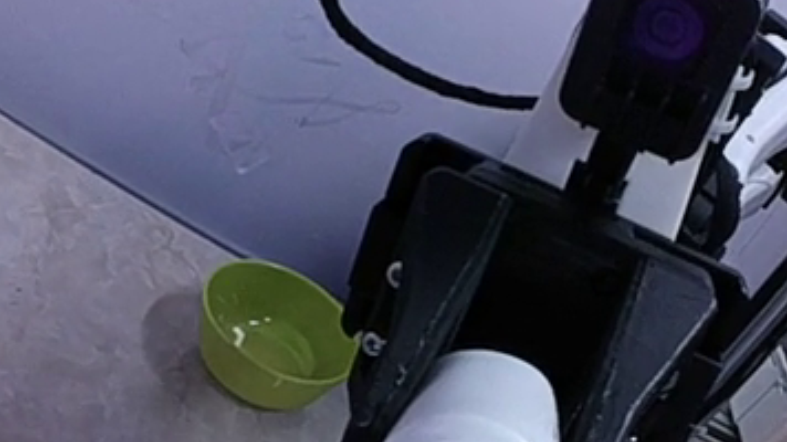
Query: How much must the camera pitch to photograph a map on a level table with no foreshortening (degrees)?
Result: 65
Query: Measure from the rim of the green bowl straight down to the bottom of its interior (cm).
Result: 3.9
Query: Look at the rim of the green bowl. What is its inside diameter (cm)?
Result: 9.5
